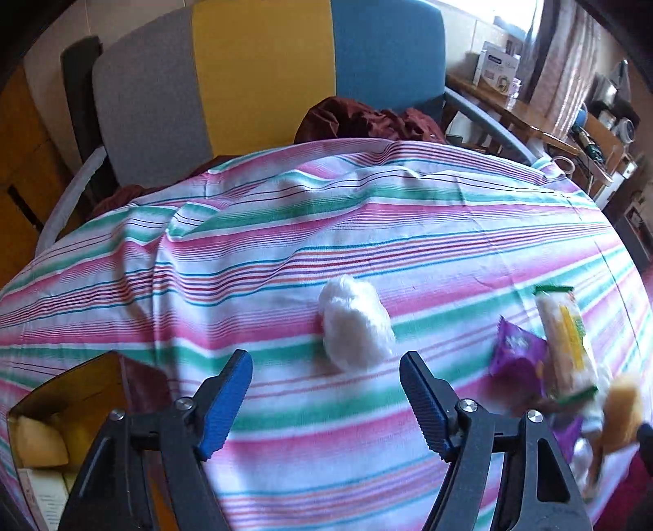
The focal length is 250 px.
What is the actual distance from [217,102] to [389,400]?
0.762 metres

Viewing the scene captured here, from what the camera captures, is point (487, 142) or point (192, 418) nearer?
point (192, 418)

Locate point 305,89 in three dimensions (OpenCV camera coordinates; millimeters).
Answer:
(-54, -540, 535)

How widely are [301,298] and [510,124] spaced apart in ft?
3.126

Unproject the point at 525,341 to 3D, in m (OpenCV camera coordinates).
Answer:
(0.160, 0.044, 0.149)

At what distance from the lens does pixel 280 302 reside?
0.191 metres

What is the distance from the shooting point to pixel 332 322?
0.158 m

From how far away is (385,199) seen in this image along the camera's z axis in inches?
9.08

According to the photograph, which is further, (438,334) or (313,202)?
(313,202)

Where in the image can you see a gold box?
(61, 409)

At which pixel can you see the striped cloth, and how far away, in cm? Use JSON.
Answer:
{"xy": [286, 262], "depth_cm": 20.6}

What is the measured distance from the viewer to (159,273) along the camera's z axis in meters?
0.184

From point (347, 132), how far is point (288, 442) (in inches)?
18.50

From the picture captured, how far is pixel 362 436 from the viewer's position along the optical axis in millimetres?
144

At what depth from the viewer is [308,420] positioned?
0.149 meters

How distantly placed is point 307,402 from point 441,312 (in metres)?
0.127

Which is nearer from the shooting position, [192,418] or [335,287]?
[192,418]

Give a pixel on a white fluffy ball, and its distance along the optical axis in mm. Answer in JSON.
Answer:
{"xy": [355, 327], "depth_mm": 151}

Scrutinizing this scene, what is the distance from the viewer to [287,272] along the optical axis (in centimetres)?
20.1

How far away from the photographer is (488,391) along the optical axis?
0.516 feet
